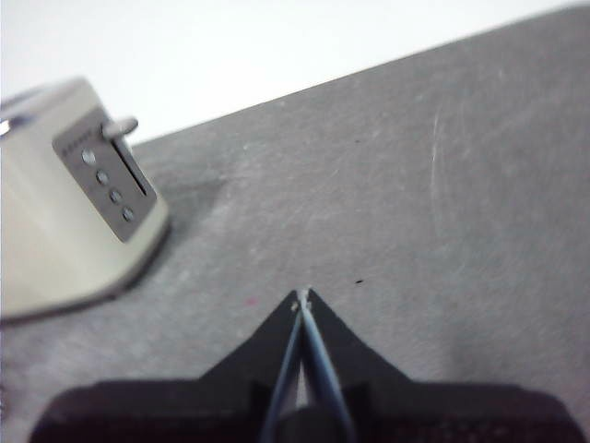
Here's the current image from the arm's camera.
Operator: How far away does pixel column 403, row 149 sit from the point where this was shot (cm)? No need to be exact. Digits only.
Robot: 44
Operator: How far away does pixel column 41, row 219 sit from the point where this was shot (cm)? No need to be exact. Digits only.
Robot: 34
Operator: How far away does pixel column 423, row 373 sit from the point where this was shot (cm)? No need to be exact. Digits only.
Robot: 23
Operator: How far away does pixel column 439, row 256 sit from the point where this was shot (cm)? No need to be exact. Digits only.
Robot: 30
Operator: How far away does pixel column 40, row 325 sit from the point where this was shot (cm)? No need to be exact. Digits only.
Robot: 42
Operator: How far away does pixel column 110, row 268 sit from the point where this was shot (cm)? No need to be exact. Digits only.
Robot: 38
